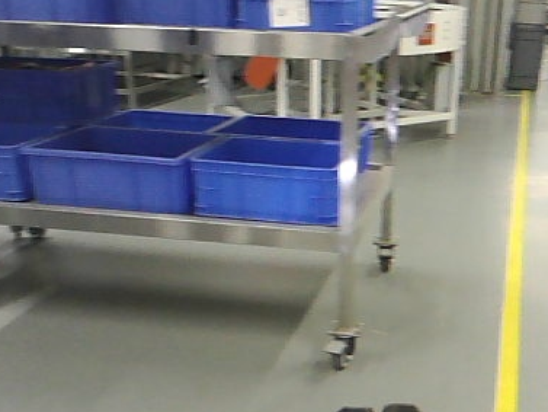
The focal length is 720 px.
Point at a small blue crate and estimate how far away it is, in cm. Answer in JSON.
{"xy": [90, 168], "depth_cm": 204.7}
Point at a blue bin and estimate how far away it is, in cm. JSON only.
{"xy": [32, 90], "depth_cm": 236.7}
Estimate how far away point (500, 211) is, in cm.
341.4
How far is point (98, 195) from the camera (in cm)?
208.0
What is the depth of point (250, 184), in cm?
200.1
